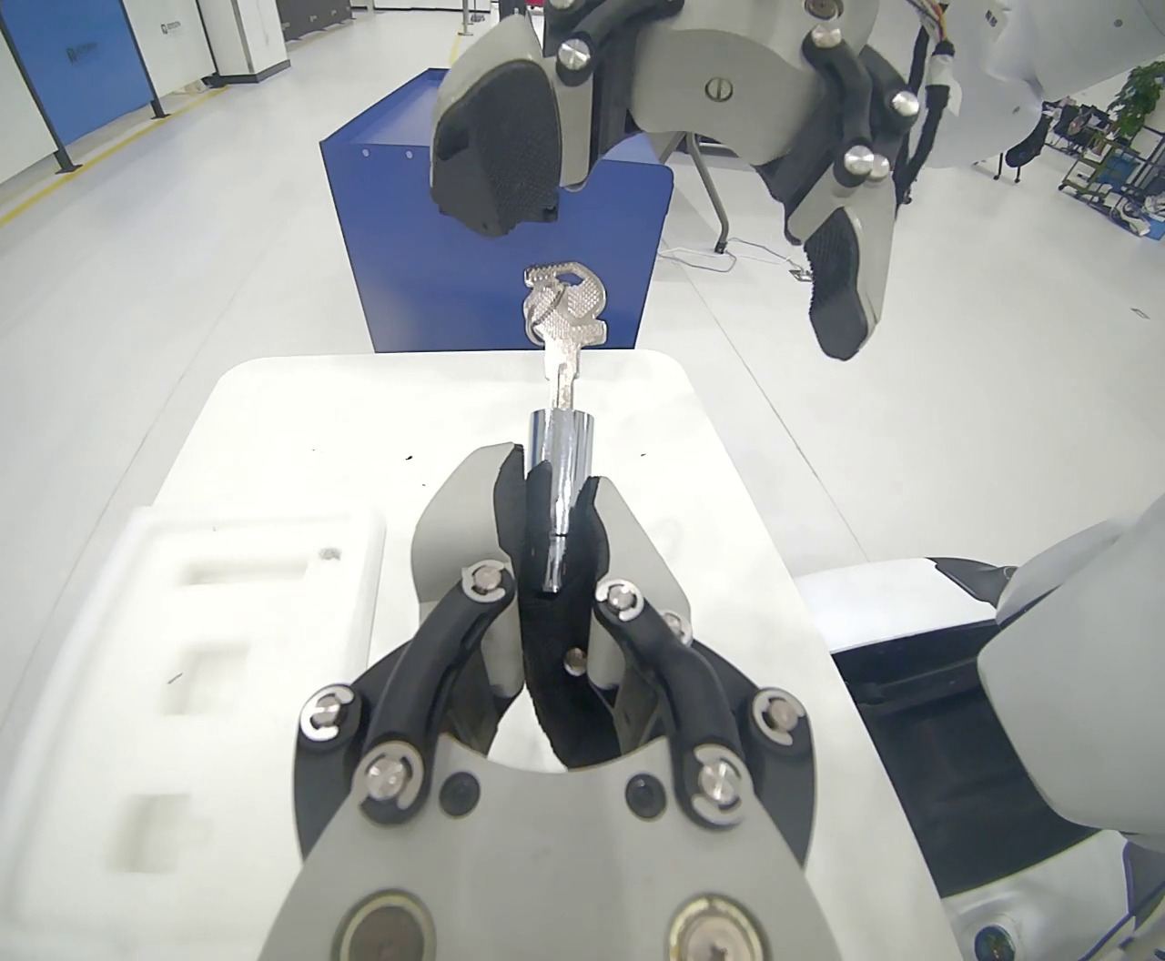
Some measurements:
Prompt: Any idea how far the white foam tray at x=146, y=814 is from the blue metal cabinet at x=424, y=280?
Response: 59.6 cm.

